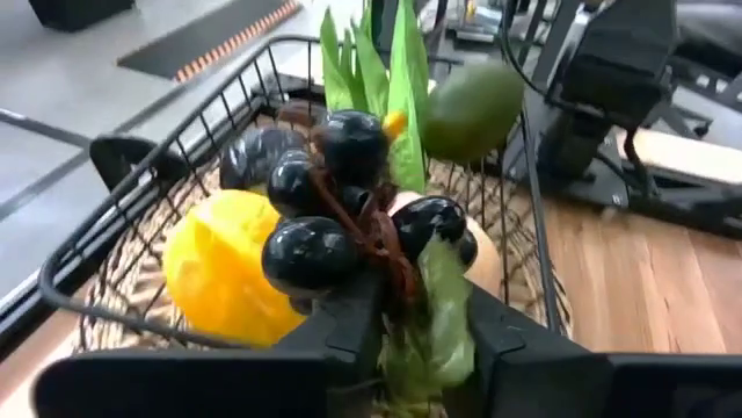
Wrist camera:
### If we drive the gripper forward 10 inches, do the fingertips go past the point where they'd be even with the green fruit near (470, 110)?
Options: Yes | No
Yes

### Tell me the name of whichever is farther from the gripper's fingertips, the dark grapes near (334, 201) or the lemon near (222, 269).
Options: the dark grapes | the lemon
the lemon

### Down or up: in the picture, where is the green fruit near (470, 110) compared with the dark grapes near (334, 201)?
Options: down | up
up

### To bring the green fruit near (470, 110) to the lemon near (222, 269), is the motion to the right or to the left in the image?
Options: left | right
left

